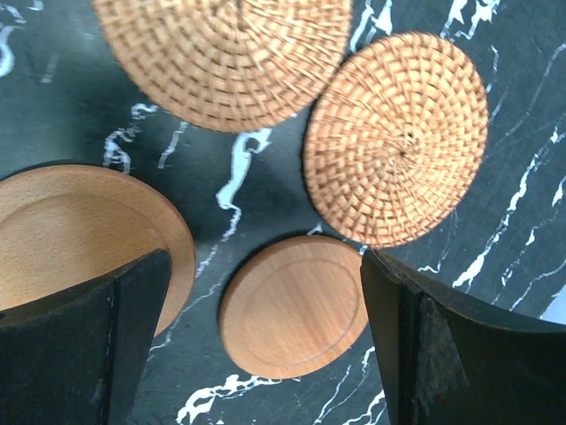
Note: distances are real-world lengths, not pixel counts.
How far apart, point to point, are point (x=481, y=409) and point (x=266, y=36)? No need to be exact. 14 centimeters
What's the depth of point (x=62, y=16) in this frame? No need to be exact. 12 centimeters
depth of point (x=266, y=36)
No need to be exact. 14 centimeters
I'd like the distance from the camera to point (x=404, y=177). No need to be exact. 18 centimeters
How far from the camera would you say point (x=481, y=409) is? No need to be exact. 7 centimeters
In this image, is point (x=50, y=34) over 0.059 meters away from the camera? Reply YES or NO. YES
